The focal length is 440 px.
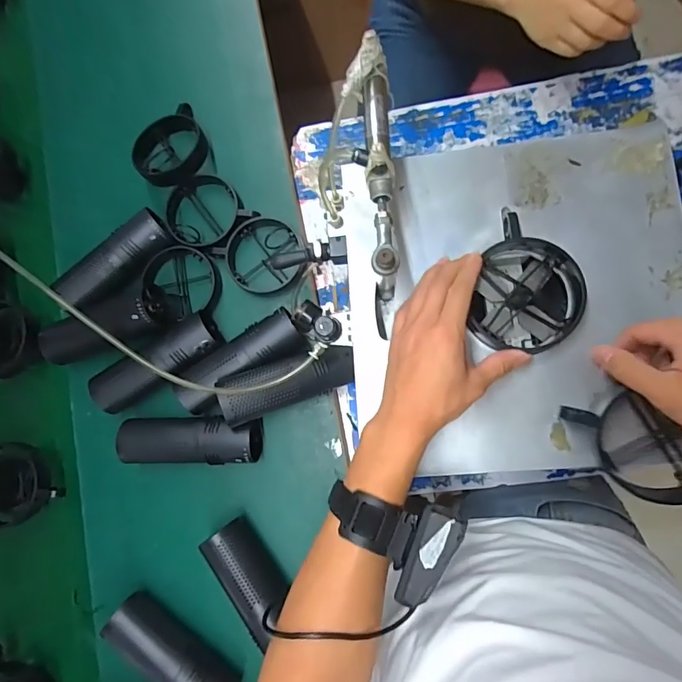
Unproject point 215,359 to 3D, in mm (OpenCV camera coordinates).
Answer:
(-149, 22, 530)

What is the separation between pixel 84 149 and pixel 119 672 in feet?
2.292

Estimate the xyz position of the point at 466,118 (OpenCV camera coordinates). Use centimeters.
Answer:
(16.8, -30.0, 59.7)

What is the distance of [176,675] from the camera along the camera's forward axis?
0.486 meters

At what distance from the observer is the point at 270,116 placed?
0.609m

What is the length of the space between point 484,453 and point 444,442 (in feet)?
0.119

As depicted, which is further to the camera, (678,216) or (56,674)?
(56,674)

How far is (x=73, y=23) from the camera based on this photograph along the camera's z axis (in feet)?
2.316

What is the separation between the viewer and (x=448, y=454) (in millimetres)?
392

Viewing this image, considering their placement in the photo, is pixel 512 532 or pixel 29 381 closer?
pixel 512 532

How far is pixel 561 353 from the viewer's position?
388 millimetres

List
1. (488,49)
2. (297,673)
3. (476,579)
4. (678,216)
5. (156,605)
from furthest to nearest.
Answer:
1. (488,49)
2. (156,605)
3. (678,216)
4. (476,579)
5. (297,673)

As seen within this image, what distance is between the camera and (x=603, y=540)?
41.2 centimetres

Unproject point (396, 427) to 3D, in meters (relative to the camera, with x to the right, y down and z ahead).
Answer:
(0.042, 0.066, 0.337)

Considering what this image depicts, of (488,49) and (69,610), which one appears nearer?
(69,610)

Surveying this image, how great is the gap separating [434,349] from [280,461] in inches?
11.45

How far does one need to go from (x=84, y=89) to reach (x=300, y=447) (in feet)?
2.087

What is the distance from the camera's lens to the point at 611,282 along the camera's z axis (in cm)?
39.5

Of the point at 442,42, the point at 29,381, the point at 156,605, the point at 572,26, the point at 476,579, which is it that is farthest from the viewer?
the point at 442,42

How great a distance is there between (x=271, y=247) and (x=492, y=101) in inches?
14.02

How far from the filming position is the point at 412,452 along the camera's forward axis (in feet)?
1.101

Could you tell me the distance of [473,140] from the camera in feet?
1.953

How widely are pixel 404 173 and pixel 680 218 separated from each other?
24.7cm
